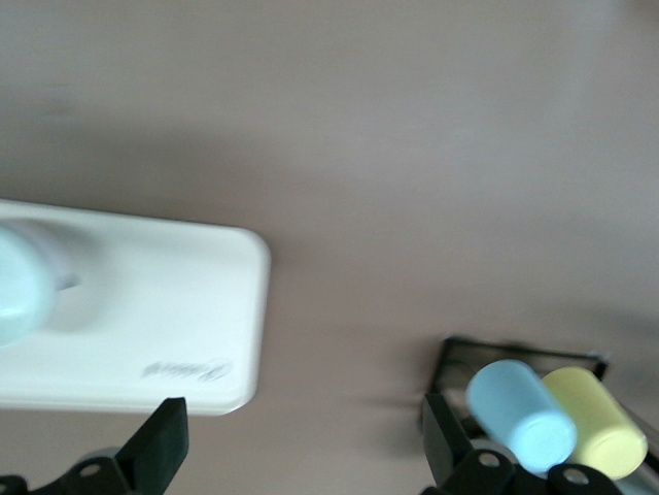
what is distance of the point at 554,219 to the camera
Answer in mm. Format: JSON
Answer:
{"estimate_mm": 460}
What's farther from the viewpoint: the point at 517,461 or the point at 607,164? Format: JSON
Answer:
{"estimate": "point at 607,164"}
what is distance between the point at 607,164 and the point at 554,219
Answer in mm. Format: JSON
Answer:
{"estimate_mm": 82}
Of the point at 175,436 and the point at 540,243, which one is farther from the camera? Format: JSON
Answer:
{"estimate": "point at 540,243"}
